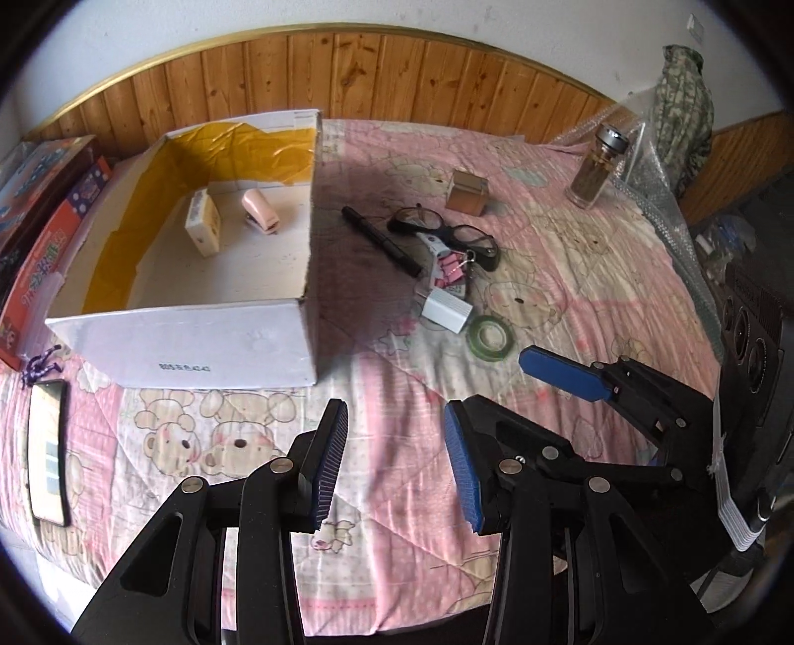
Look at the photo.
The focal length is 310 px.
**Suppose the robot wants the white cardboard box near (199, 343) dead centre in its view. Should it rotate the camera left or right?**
Left.

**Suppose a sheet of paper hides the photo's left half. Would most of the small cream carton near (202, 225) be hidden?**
Yes.

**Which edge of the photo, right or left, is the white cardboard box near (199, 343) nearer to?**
Left.

